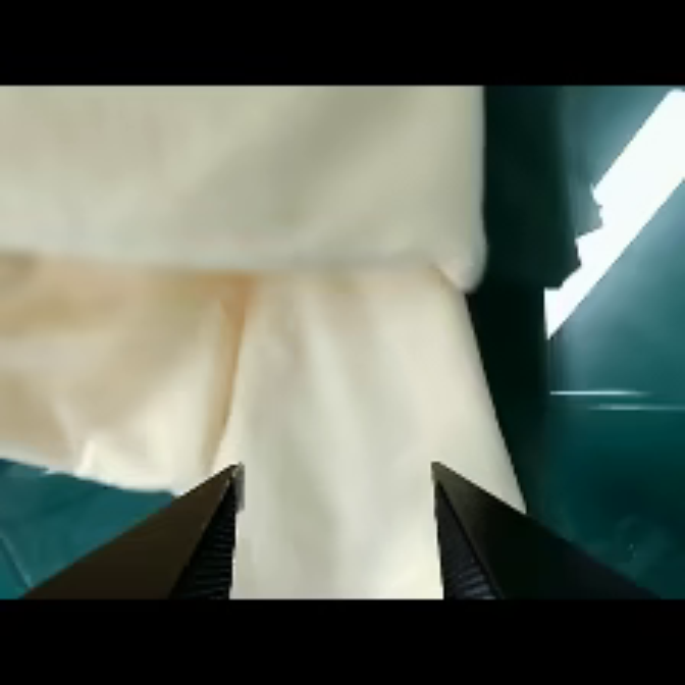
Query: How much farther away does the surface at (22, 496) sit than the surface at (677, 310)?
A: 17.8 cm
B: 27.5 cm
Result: A
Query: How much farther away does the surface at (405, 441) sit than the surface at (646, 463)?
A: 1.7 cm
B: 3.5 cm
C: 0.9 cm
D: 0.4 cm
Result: B
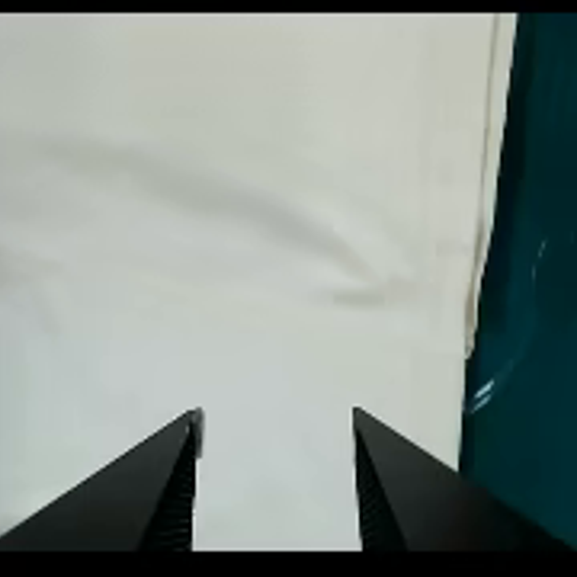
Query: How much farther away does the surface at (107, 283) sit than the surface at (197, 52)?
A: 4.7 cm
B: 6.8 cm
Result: A
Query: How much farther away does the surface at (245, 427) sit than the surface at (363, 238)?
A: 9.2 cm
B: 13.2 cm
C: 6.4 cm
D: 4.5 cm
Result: D
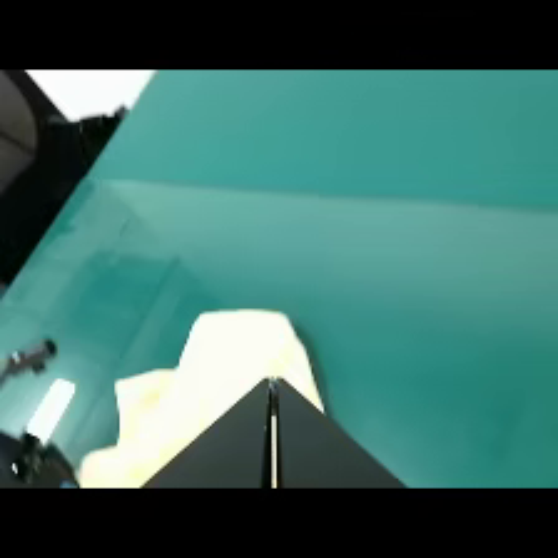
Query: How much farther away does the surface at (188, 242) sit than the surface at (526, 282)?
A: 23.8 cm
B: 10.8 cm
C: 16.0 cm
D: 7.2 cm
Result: A
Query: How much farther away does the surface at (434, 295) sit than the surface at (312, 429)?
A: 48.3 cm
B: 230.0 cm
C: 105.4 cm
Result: A
